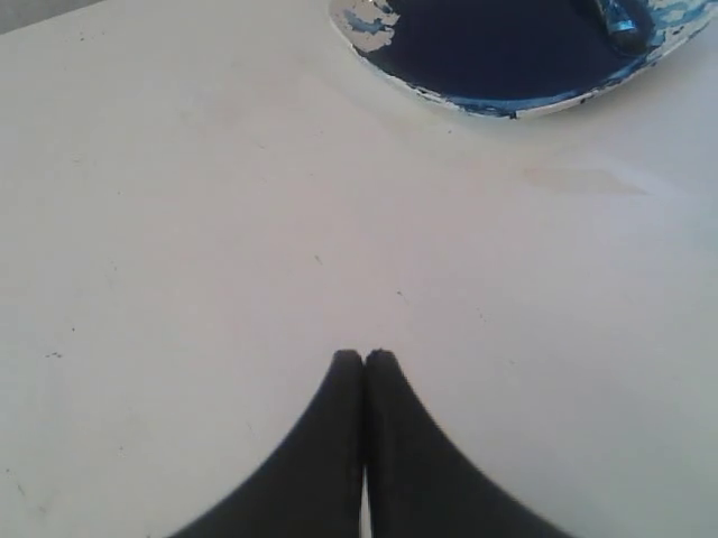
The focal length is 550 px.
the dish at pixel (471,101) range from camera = 0.352 meters
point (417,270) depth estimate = 0.288 meters
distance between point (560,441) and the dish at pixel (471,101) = 0.215 meters
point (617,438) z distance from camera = 0.215 meters
